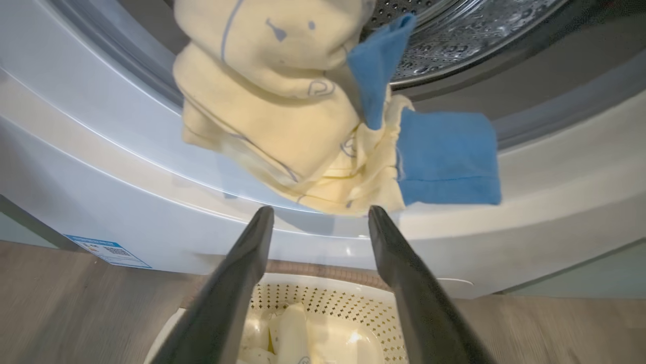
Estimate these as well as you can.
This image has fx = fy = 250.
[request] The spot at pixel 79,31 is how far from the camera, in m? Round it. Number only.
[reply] 0.12
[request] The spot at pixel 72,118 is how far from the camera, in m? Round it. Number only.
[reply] 0.16
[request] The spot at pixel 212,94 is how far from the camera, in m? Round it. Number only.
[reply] 0.12
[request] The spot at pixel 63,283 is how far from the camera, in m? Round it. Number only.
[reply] 0.37
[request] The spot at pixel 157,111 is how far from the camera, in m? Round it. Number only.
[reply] 0.16
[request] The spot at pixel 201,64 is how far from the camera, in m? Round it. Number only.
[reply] 0.11
